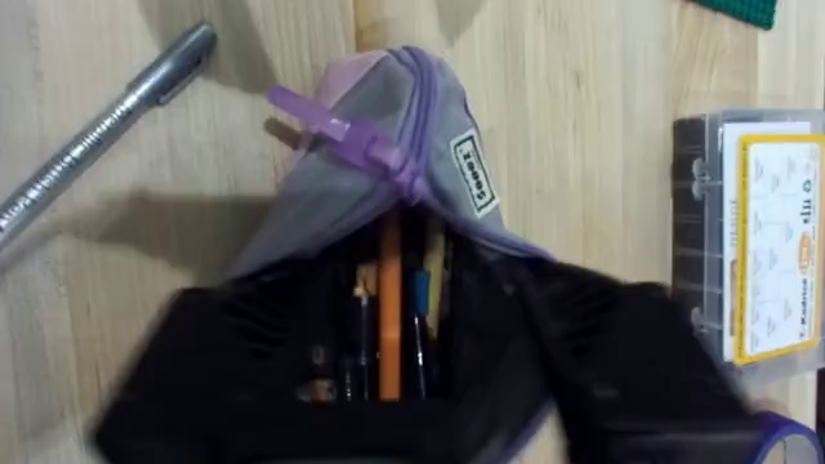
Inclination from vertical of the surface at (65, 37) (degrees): 90
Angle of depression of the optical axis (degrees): 69
